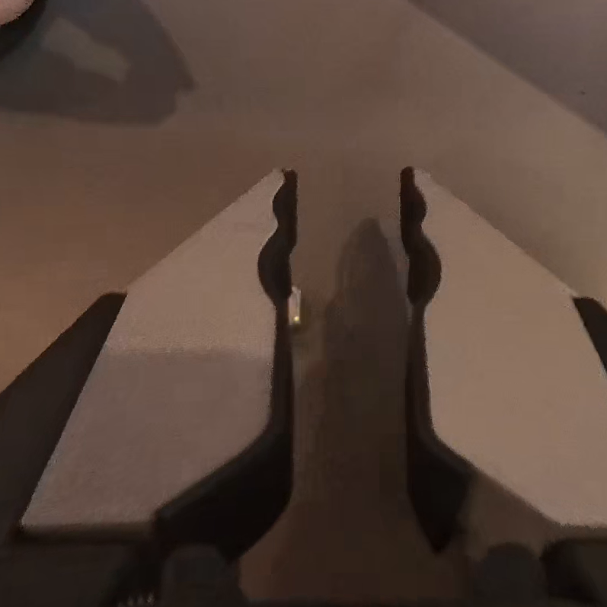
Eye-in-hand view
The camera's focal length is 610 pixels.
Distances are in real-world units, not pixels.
Query: Checking: how far is the spot at (471,524) from the spot at (99,138)?
Result: About 18.1 cm.
Query: Please estimate how far the spot at (365,455) lies from the spot at (402,578).
Result: Around 3.0 cm.
Query: Can you tell how far the spot at (263,330) is from the camera?
Result: 9.0 cm from the camera.
Query: How far is the spot at (471,524) from me, looking through this camera?
Result: Somewhere near 7.3 cm.
